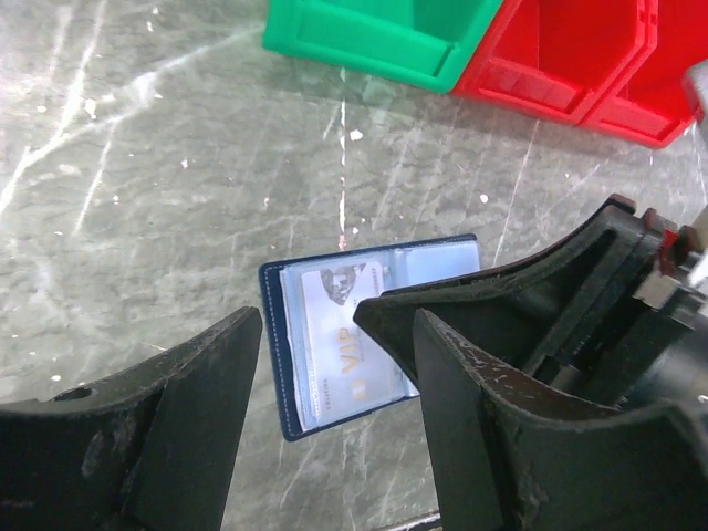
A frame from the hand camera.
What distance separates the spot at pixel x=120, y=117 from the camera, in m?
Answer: 0.214 m
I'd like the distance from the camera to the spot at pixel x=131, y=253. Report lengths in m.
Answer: 0.216 m
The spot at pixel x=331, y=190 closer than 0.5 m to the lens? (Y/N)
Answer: Y
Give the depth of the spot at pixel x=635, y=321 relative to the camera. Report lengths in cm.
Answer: 13.2 cm
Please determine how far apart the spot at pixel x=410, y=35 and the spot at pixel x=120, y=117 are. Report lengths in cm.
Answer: 15.9 cm
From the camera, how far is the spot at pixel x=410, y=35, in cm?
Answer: 23.7 cm
